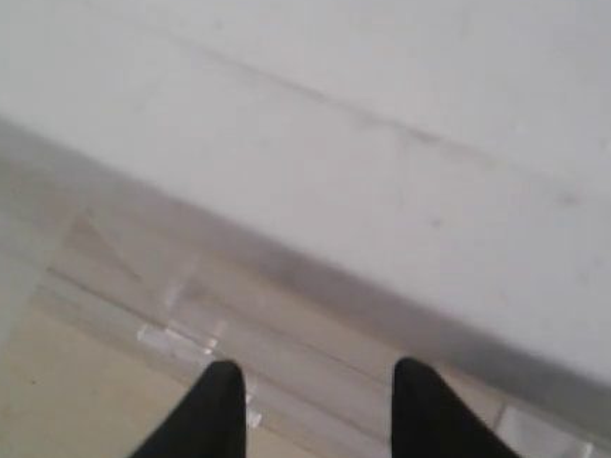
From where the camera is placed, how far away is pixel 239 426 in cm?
10.7

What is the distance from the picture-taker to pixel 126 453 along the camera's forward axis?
0.962 feet

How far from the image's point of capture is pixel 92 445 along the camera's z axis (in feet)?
0.970

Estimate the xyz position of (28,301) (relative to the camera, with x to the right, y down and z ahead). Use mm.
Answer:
(-127, 33, 327)

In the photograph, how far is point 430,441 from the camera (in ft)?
0.295

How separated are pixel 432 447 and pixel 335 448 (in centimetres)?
20.5

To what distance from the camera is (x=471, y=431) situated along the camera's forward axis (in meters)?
0.091

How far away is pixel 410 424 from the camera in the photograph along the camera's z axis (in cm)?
10.0

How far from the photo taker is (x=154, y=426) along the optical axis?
0.297m

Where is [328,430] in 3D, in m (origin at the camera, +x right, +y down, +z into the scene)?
(0.010, 0.082, 0.286)

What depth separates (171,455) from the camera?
0.086 metres

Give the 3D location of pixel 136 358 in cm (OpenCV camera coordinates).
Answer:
(-7.4, 5.7, 31.0)

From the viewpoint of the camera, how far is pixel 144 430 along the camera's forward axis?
29.6 centimetres
